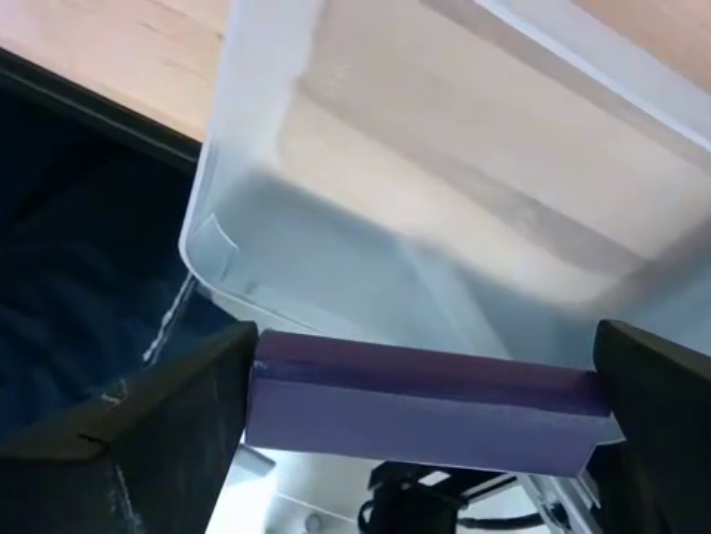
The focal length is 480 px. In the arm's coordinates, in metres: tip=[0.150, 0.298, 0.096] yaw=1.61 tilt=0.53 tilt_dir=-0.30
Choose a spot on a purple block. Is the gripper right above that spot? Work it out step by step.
Purple block: at (425, 401)
Spot straight below the gripper: (440, 346)
Offset right in the image ≈ -0.002 m
Offset up in the image ≈ 0.003 m
Image right, in the arm's axes = (cos(yaw), sin(yaw)) = (cos(1.61), sin(1.61)) = (-0.039, 0.999)
Image up, in the arm's axes = (-sin(yaw), cos(yaw)) = (-0.999, -0.039)
Move = offset right · image right + offset up · image up = -0.002 · (-0.039, 0.999) + 0.003 · (-0.999, -0.039) = (-0.003, -0.002) m
New position = tip + move = (0.150, 0.298) + (-0.003, -0.002) = (0.147, 0.296) m
Length of the move = √((-0.003)² + (-0.002)²) = 0.004 m
Lined up (within 0.02 m)? 0.004 < 0.02, so yes
